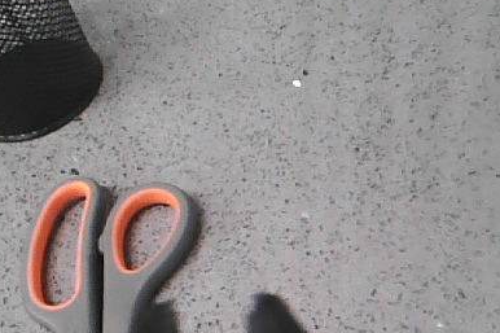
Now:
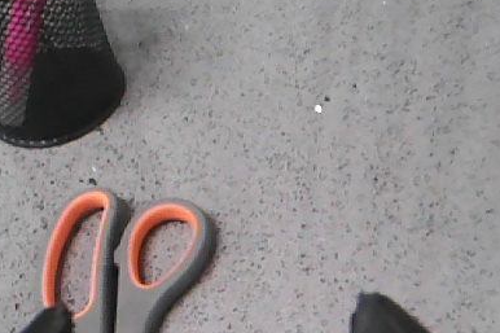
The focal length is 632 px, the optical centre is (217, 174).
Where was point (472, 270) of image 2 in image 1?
[456, 232]
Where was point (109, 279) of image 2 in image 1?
[95, 267]
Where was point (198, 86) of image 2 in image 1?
[176, 69]
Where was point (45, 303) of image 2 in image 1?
[32, 296]
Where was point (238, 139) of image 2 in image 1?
[218, 119]
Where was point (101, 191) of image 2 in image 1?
[83, 180]
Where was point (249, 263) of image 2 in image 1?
[234, 242]
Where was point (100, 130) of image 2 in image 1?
[79, 120]
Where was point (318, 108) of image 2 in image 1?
[296, 82]
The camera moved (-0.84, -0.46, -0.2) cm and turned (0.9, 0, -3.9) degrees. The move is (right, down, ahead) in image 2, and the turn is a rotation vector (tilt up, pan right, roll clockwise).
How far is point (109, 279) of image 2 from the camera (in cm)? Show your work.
In image 1: (95, 267)
Lens distortion: small
With the camera's turn undone = (95, 267) rotated by (-0.9, 0, 3.9) degrees = (88, 269)
Parallax in x = 88 − 109 = -21 px
Pixels from centre = 88 − 217 = -129 px
Depth = (focal length × move right − pixels from centre × move ahead) ÷ parallax = (632 × (-0.84) − (-129) × (-0.2)) ÷ (-21) = (-530.88 − 25.8) ÷ (-21) = -556.68 ÷ (-21) = 26.5 cm
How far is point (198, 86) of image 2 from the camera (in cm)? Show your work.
In image 1: (176, 69)
Lens distortion: small
With the camera's turn undone = (176, 69) rotated by (-0.9, 0, 3.9) degrees = (183, 77)
Parallax in x = 183 − 198 = -15 px
Pixels from centre = 183 − 217 = -34 px
Depth = (focal length × move right − pixels from centre × move ahead) ÷ parallax = (632 × (-0.84) − (-34) × (-0.2)) ÷ (-15) = (-530.88 − 6.8) ÷ (-15) = -537.68 ÷ (-15) = 35.8 cm
